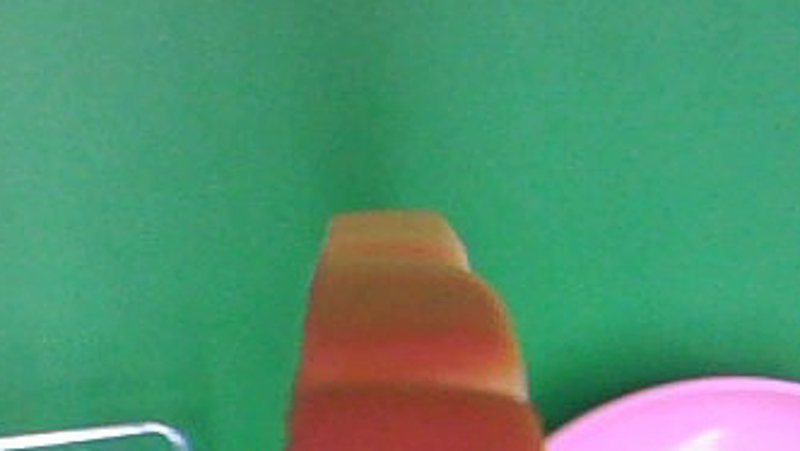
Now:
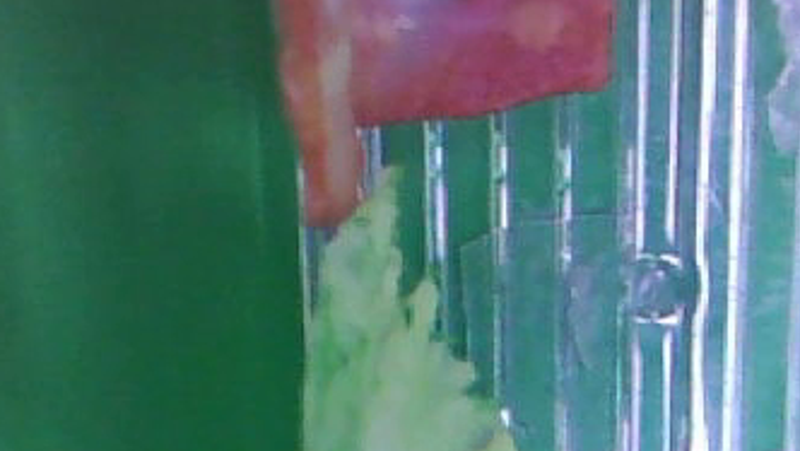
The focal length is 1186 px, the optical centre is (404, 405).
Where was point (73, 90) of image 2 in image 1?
out of view
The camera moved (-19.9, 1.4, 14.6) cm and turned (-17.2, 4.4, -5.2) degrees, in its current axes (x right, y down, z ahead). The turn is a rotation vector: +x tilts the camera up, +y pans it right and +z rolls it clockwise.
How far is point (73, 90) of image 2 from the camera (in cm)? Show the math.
Same point in image 1: out of view, so can't triangulate
Depth ~ 17.7 cm
